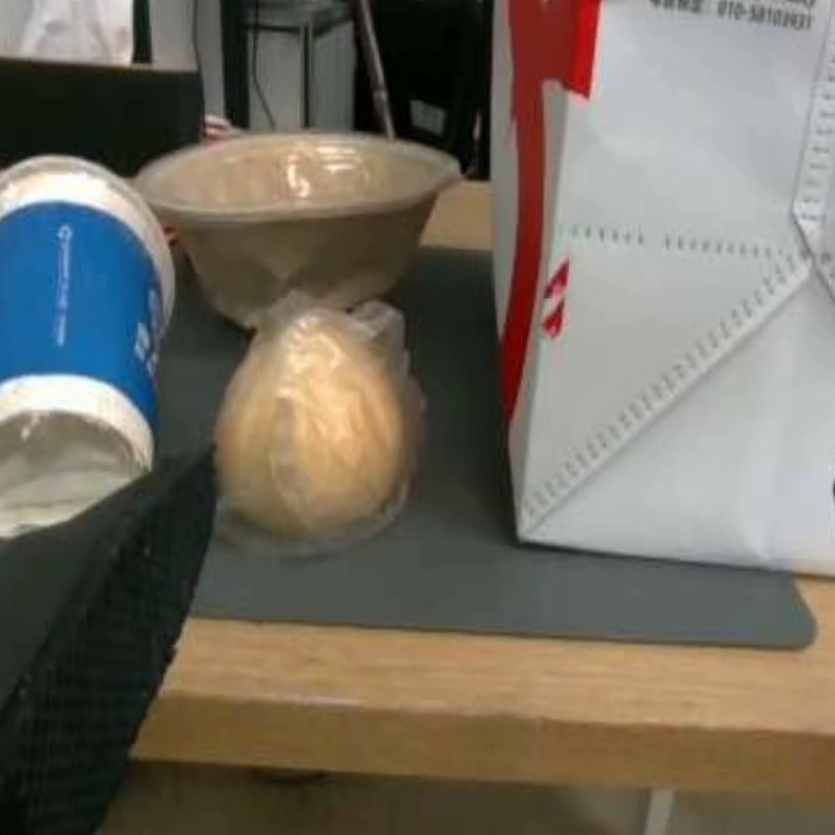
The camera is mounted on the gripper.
**Grasp planning: width of the wrapped bun at 316,430?
a: 14.4 centimetres b: 24.4 centimetres c: 8.4 centimetres**
c

**In this picture, how far from the camera is the wrapped bun at 316,430?
a: 28.3 centimetres b: 40.9 centimetres**
a

**From the camera's point of view, is the blue paper cup at 56,340 or the beige bowl at 296,214 farther away?
a: the blue paper cup b: the beige bowl**
b

**what is distance of the takeout bag at 829,217 to the camera
a: 46.7 centimetres b: 8.1 centimetres c: 14.6 centimetres d: 26.1 centimetres**
d

